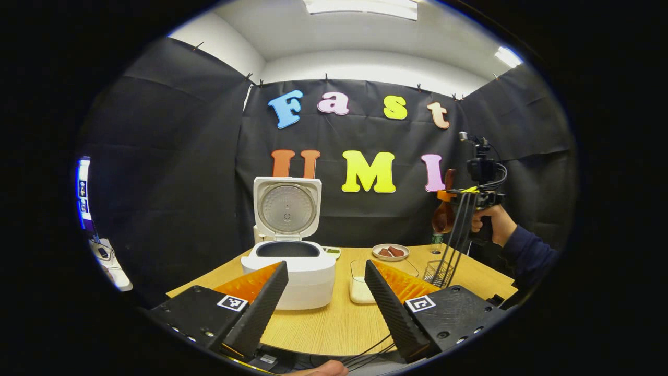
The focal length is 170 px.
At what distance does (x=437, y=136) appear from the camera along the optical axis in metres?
0.993

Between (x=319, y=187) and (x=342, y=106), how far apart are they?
0.821 m

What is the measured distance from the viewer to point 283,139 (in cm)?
102.4

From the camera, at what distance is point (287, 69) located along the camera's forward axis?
1.018 m

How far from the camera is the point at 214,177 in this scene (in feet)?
2.620

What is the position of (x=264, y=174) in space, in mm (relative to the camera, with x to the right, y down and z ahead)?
(-440, -117, 992)

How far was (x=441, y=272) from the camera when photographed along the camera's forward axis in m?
0.400

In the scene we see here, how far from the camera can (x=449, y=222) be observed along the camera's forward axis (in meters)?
0.379

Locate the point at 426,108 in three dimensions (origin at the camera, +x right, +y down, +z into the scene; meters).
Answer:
(0.729, -0.735, 1.004)

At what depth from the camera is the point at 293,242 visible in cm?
53.5

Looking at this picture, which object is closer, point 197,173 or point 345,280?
point 345,280

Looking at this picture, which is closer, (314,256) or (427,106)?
(314,256)

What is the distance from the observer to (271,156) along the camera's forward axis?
1.013 meters

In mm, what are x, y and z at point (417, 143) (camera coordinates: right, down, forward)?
(579, -373, 1007)

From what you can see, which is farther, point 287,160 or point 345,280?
point 287,160

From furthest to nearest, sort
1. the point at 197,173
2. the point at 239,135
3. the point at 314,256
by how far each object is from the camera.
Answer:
the point at 239,135, the point at 197,173, the point at 314,256

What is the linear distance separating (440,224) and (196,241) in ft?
3.729

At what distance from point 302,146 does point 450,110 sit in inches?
49.93

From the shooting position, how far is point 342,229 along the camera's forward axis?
992mm

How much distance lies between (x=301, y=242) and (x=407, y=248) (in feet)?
1.899

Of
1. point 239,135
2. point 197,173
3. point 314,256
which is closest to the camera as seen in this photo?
point 314,256

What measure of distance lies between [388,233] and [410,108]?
40.82 inches

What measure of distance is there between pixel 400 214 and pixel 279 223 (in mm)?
757
